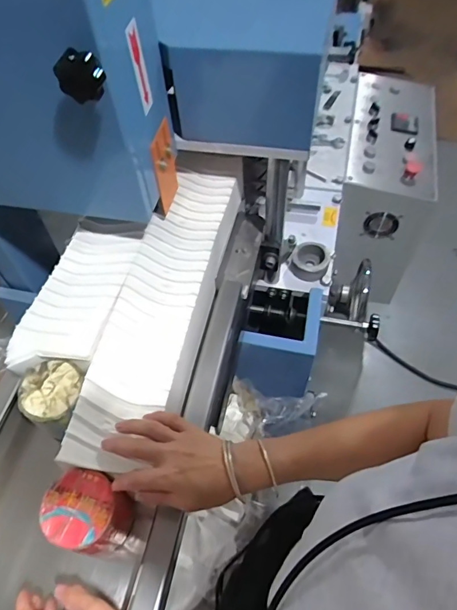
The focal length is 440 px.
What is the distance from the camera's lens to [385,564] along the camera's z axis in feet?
0.820

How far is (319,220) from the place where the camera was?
3.349 ft

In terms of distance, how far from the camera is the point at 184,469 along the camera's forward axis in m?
0.439

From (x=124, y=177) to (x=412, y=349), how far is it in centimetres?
150.7

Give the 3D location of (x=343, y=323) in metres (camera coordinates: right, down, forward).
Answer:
(0.235, 0.038, 0.905)

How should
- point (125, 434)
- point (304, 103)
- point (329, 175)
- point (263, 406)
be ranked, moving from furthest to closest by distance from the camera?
1. point (329, 175)
2. point (263, 406)
3. point (304, 103)
4. point (125, 434)

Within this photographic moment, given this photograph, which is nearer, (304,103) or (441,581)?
(441,581)

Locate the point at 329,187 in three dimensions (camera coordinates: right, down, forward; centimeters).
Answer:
(24.9, -29.2, 110.9)

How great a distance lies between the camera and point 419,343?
1.753 meters

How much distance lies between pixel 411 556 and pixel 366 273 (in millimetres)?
897

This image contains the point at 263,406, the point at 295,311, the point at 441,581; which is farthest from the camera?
the point at 295,311

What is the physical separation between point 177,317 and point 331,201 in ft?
2.060

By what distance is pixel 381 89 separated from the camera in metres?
1.343

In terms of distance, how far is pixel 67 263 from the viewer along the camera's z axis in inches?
25.64

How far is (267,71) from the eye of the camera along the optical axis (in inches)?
24.19

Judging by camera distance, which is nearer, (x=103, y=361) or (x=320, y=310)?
(x=103, y=361)

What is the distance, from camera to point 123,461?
18.80 inches

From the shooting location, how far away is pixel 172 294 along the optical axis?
0.608 metres

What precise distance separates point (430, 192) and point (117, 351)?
89.2 cm

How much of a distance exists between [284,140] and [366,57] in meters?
1.957

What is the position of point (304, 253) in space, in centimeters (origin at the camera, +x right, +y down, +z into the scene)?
(16.2, -10.9, 95.2)

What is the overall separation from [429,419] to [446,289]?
148.9 centimetres
